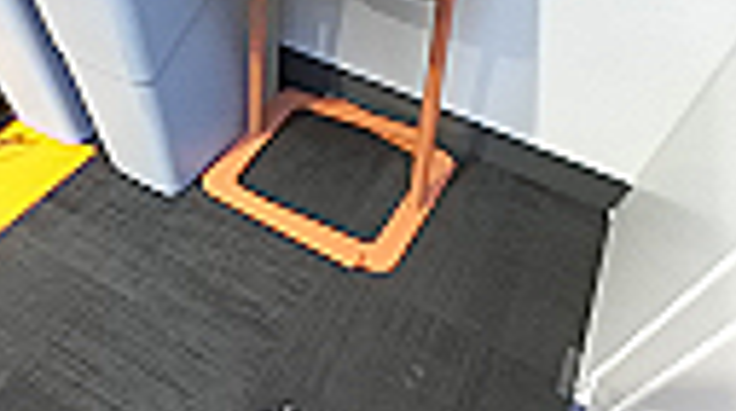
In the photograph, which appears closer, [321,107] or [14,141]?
[14,141]

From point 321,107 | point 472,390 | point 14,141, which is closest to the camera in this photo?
point 472,390

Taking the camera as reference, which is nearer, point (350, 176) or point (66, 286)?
point (66, 286)

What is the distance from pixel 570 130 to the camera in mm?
1223

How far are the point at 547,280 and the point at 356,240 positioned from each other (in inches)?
17.02

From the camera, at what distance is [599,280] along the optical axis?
1.142 metres

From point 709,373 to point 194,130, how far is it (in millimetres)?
977

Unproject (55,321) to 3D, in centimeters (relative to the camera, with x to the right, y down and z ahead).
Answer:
(-56.2, 20.8, 91.8)

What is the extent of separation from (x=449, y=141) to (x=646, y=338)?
725 mm

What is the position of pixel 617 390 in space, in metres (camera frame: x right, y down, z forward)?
(0.396, 0.296, 0.831)

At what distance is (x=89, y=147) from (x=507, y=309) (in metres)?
1.006

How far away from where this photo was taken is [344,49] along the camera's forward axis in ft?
4.331

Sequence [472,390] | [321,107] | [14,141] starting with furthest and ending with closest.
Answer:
[321,107]
[14,141]
[472,390]

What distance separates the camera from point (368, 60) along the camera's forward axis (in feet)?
4.313

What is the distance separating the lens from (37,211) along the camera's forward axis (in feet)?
3.475

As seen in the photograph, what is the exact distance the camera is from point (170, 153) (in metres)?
1.050

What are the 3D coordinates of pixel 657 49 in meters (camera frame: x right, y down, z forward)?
(0.568, -0.307, 1.025)

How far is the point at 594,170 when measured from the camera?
1260 millimetres

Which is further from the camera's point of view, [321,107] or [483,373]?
[321,107]

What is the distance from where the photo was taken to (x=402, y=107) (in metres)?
1.358

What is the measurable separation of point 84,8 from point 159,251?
1.538 ft

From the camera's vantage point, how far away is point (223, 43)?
3.392 ft

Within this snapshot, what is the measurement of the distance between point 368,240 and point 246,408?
0.430 meters
